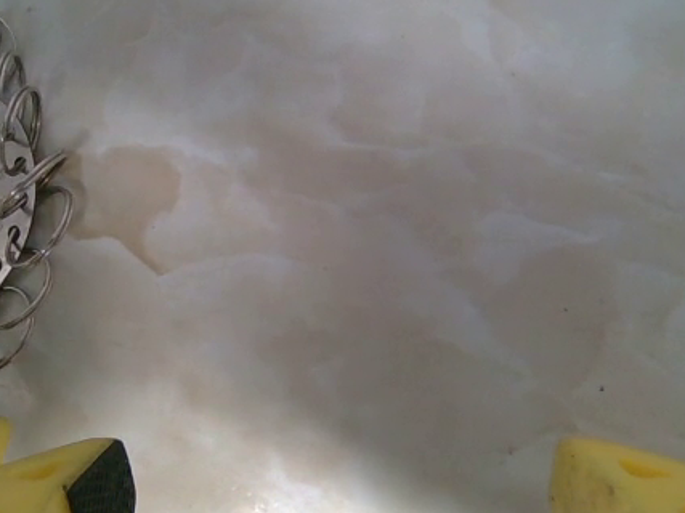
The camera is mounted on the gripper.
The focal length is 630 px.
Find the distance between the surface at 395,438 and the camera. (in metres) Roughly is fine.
0.13m
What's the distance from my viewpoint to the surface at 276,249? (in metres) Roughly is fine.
0.14m
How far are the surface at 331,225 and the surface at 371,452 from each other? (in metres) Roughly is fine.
0.05m
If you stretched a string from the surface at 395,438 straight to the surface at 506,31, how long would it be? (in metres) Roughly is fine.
0.09m
